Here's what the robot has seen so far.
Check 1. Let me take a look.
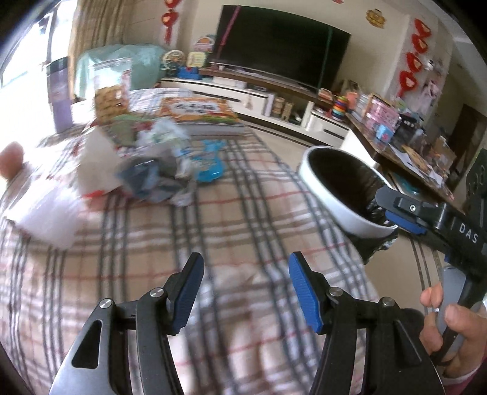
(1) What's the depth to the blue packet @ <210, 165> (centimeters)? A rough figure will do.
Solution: 22
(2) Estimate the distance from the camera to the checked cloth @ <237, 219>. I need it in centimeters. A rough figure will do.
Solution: 20
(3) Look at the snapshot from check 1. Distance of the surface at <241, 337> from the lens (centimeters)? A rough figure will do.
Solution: 12
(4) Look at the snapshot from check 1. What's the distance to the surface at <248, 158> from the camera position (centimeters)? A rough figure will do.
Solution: 27
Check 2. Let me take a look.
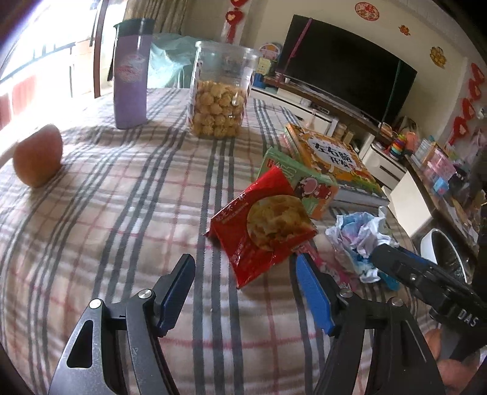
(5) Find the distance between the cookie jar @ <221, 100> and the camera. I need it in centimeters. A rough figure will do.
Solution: 23
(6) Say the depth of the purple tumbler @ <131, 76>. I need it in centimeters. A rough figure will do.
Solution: 19
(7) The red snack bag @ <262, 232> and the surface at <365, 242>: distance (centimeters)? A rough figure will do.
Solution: 8
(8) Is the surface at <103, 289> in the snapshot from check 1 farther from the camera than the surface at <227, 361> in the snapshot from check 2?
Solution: yes
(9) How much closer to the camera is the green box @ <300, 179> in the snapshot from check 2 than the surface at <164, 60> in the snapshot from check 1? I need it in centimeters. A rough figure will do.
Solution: 117
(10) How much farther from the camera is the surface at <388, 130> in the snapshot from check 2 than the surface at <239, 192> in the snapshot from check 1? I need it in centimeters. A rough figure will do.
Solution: 93
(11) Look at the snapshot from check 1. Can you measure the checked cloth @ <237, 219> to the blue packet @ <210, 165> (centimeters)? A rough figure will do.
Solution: 7
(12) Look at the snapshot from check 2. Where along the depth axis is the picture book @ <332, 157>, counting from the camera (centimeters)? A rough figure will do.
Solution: 27
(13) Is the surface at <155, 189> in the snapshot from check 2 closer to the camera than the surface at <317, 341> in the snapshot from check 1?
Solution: no
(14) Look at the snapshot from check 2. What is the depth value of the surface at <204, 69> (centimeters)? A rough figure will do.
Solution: 20
